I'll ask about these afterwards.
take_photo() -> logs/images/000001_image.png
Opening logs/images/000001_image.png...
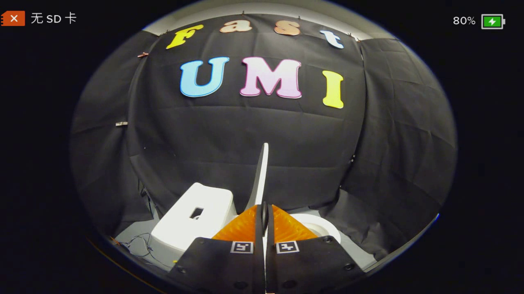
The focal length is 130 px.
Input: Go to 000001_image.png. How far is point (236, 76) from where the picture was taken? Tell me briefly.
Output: From the lens, point (236, 76) is about 68.8 cm away.
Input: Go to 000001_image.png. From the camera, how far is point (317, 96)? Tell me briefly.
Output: From the lens, point (317, 96) is about 74.1 cm away.
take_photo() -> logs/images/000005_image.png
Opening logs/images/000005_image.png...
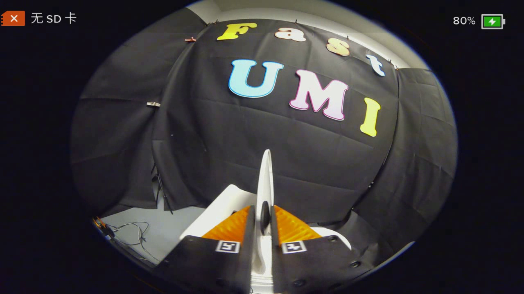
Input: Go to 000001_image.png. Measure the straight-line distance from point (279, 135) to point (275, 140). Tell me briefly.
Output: Straight-line distance, point (279, 135) to point (275, 140): 4.6 cm.
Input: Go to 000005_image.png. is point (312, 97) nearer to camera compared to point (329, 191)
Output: Yes.
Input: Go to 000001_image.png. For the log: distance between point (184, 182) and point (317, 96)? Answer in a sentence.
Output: A straight line from point (184, 182) to point (317, 96) would be 124.2 cm long.
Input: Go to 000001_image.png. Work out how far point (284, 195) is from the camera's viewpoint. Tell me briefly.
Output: The camera sees point (284, 195) at a depth of 102.1 cm.
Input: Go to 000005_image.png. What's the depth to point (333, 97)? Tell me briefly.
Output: From the lens, point (333, 97) is about 72.3 cm away.
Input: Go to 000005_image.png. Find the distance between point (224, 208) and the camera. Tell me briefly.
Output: The depth of point (224, 208) is 39.4 cm.
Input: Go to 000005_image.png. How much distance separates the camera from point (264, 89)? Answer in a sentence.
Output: The distance from the camera to point (264, 89) comes out to 76.2 cm.
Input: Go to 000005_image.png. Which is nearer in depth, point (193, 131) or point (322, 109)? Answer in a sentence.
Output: Of point (193, 131) and point (322, 109), nearest the camera position is point (322, 109).
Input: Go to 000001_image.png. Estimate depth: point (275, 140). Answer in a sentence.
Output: The distance from the camera to point (275, 140) comes out to 83.5 cm.
